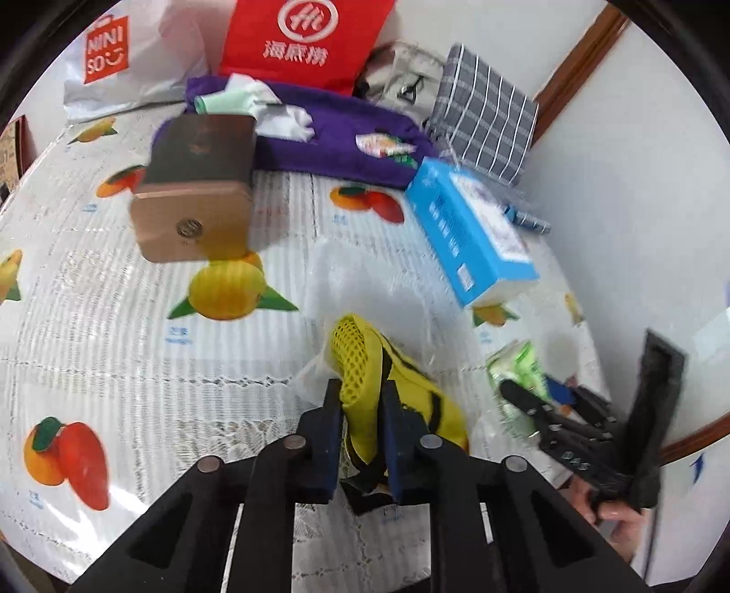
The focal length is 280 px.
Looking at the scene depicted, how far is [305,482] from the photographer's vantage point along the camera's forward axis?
65mm

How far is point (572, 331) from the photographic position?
34.4cm

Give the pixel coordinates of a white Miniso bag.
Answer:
(119, 54)

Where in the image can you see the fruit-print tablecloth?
[91,319]

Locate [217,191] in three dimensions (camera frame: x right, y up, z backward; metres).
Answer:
(-0.081, 0.072, -0.133)

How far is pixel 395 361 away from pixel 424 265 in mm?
153

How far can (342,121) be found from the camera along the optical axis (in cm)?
35.3

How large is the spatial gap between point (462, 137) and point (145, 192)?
467 mm

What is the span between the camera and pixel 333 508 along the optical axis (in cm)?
13.6

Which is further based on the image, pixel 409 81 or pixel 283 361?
pixel 409 81

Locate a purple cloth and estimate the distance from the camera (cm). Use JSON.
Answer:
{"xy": [329, 122], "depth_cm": 33.6}

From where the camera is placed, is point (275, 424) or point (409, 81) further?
point (409, 81)

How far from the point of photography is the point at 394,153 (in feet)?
1.01

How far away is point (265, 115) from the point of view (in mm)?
227

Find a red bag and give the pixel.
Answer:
[305,41]

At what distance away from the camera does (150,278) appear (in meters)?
0.15

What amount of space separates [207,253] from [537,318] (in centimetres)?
36.3

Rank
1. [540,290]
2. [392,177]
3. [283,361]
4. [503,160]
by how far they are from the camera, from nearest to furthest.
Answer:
[283,361] < [392,177] < [540,290] < [503,160]

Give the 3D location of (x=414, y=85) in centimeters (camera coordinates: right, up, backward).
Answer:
(9.3, 40.0, -35.4)

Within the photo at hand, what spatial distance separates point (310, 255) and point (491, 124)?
1.469 feet

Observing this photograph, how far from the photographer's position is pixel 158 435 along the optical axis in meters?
0.12
